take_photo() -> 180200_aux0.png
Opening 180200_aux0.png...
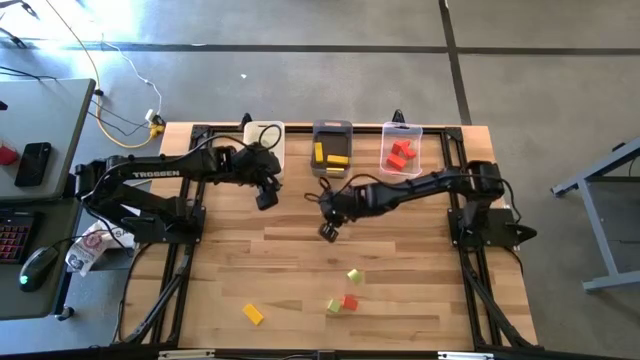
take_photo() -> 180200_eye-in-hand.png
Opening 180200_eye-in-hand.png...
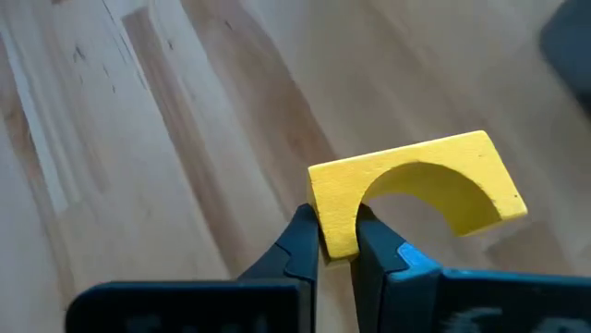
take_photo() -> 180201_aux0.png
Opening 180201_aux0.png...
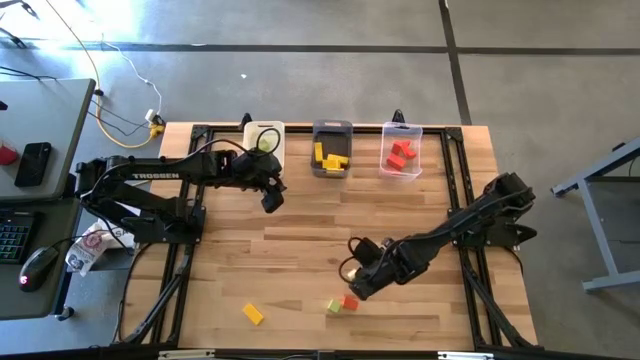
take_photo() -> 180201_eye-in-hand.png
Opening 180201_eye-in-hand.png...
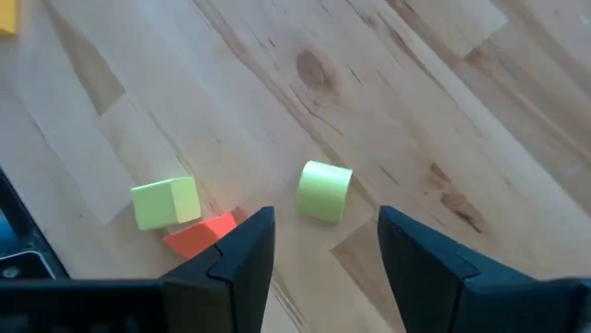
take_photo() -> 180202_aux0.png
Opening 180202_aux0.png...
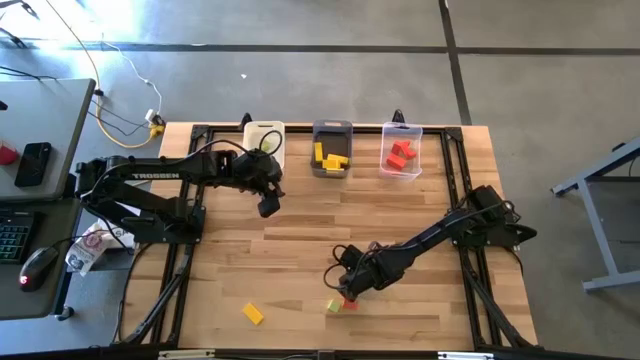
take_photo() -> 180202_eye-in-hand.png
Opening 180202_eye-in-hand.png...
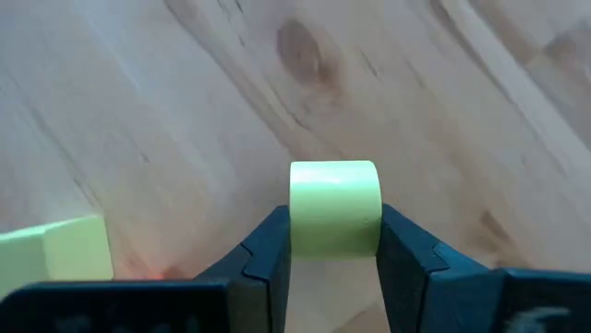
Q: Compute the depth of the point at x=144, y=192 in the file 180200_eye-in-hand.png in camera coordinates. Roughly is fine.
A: 19 cm
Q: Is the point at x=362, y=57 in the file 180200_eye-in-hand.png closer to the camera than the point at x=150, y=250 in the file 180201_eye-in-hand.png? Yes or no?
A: yes
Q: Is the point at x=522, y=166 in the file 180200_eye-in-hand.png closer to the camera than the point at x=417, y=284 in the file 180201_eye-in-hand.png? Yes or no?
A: no
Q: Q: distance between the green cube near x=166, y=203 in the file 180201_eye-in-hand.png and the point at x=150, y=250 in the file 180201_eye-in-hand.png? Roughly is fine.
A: 6 cm
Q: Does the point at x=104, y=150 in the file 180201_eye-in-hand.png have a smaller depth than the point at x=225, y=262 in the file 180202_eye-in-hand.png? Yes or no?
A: no
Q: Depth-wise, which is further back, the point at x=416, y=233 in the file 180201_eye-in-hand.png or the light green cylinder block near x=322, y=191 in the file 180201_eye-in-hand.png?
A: the light green cylinder block near x=322, y=191 in the file 180201_eye-in-hand.png
